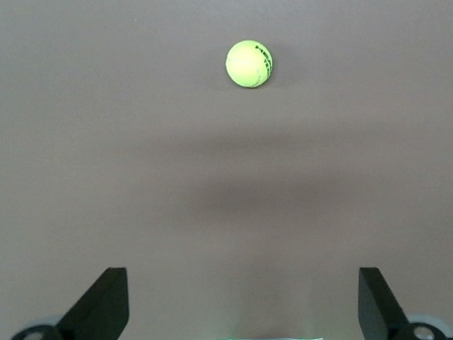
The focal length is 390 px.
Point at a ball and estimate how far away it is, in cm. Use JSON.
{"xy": [248, 65], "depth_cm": 53.6}
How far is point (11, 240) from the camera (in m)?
0.65
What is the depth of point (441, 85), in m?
0.59
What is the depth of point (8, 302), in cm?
67.4
